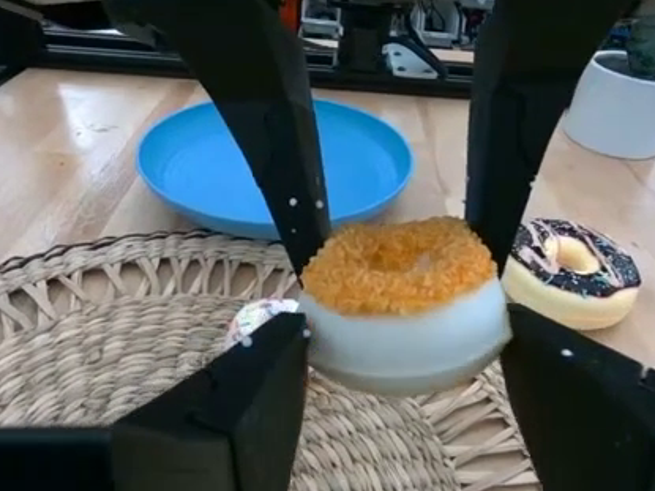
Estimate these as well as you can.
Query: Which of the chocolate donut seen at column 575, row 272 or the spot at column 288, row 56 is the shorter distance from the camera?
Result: the spot at column 288, row 56
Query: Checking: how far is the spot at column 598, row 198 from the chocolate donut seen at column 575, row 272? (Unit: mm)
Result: roughly 162mm
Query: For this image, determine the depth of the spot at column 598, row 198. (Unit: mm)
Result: roughly 407mm
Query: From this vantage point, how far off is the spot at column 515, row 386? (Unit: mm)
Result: roughly 95mm
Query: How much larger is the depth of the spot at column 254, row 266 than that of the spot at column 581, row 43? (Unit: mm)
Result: roughly 209mm
